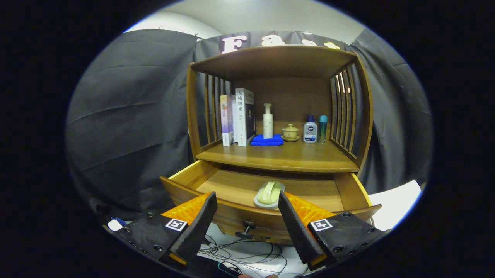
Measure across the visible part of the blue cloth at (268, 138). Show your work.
True size ≈ 11.9 cm
Endpoints: (253, 138), (282, 138)
Size in pixels = 282 - 253 = 29 px
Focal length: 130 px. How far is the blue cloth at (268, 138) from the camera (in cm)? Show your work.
Depth = focal length * true size / size in pixels = 130 * 11.9 / 29 = 53.3 cm
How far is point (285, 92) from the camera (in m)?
0.57
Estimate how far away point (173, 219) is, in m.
0.07
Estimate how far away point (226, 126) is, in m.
0.49
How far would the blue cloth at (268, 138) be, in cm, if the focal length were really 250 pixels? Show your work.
Depth = focal length * true size / size in pixels = 250 * 11.9 / 29 = 102.6 cm
